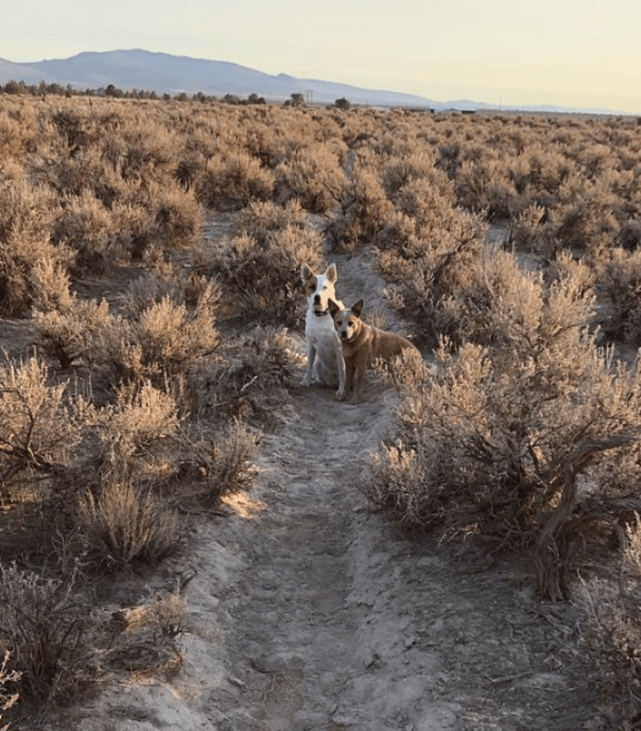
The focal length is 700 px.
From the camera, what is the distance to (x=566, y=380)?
597cm

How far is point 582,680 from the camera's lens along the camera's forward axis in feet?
11.8

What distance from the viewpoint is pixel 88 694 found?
3.37 meters

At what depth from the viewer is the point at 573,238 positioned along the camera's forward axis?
14.4 m

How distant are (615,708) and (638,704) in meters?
0.15

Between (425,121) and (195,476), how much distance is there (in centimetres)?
3863

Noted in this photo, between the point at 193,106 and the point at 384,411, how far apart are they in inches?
1480

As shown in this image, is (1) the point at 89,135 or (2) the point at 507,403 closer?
(2) the point at 507,403

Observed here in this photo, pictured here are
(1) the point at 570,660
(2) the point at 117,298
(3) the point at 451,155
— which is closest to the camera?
(1) the point at 570,660

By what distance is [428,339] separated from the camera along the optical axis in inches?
385

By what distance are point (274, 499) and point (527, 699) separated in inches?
113

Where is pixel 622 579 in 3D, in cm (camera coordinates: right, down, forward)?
(145, 103, 334)

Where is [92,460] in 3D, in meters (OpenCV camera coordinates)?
(-1.71, 0.71, 5.21)

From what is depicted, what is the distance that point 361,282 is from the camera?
40.7 ft

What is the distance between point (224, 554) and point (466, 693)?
2.01m

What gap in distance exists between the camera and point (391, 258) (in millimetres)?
11984

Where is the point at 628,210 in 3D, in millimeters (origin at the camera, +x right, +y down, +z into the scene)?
(7416, -3743, 16781)

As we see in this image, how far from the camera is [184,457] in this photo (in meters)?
5.61

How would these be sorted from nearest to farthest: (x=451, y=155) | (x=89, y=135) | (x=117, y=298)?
(x=117, y=298) → (x=89, y=135) → (x=451, y=155)

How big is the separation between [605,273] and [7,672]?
966cm

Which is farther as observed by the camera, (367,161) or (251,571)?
(367,161)

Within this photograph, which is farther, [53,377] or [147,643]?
[53,377]

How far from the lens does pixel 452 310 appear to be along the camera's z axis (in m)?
9.51
